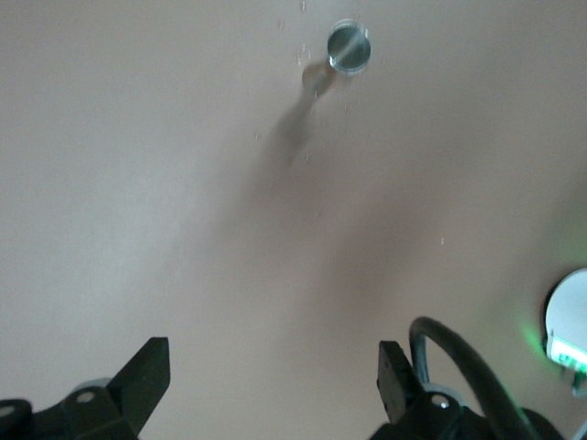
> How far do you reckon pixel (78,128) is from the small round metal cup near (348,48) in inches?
12.8
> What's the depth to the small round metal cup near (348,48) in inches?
14.3
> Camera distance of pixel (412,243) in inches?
20.9
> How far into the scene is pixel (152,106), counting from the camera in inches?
17.0
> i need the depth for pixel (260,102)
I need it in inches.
18.1
